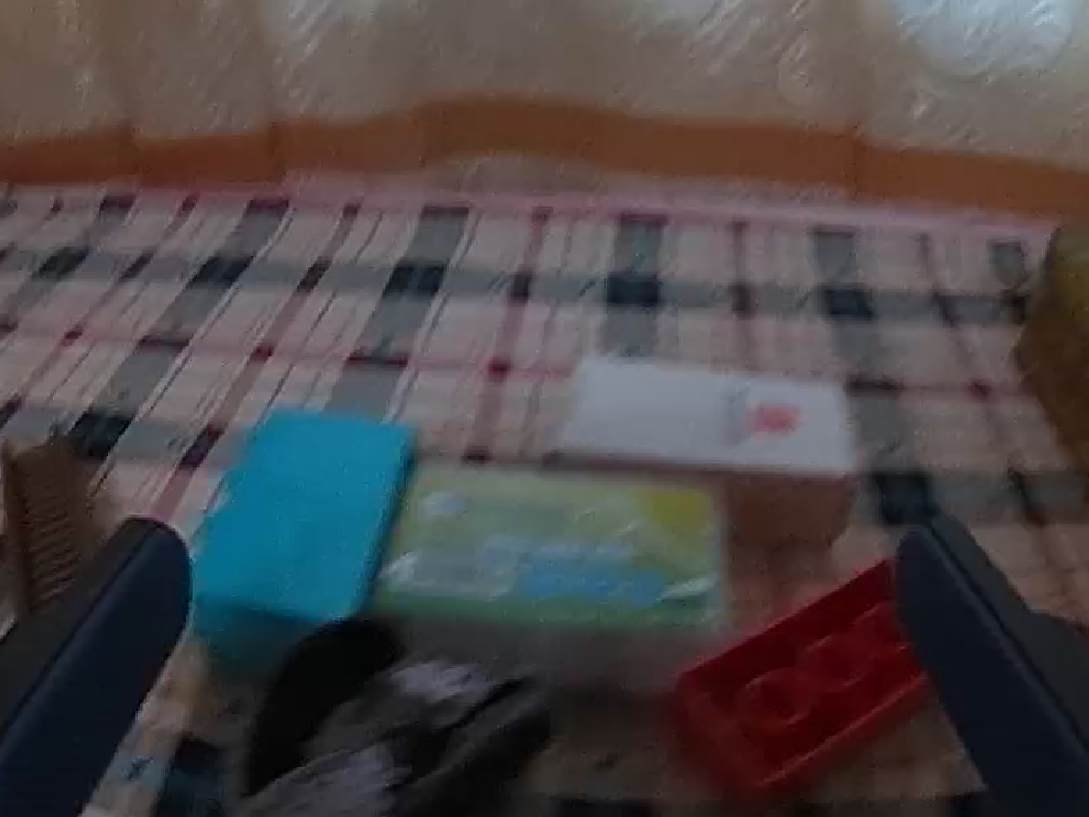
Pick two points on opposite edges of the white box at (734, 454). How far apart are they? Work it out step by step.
Physical size ≈ 7.7 cm
Edge pixels: (558, 431), (854, 470)
Size in pixels = sqrt((854 - 558)^2 + (470 - 431)^2) = 299 px
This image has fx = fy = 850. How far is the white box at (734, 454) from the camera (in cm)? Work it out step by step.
Distance = focal length * physical size / size in pixels = 850 * 7.7 / 299 = 21.9 cm
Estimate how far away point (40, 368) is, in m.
0.275
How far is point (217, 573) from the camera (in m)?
0.164
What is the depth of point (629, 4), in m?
0.361
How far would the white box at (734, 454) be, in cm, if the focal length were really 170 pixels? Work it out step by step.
Distance = focal length * physical size / size in pixels = 170 * 7.7 / 299 = 4.4 cm
